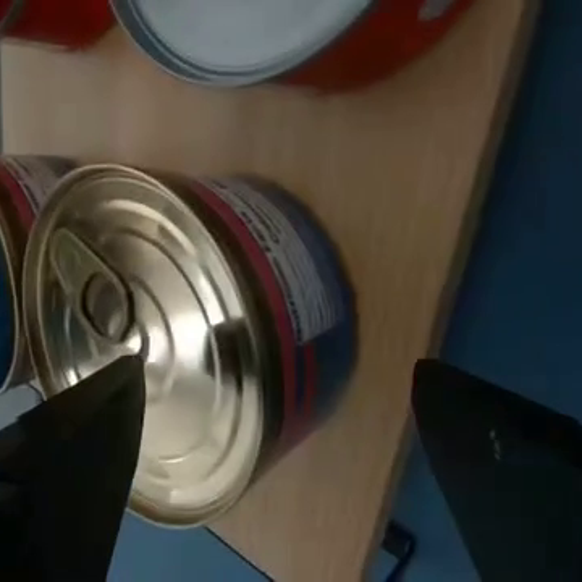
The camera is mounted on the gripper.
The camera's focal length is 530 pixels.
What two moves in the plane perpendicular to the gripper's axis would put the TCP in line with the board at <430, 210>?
right 3.1 cm; up 3.4 cm
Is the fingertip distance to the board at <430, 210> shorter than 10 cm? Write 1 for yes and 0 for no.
1
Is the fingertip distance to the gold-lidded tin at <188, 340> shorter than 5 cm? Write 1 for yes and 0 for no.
1
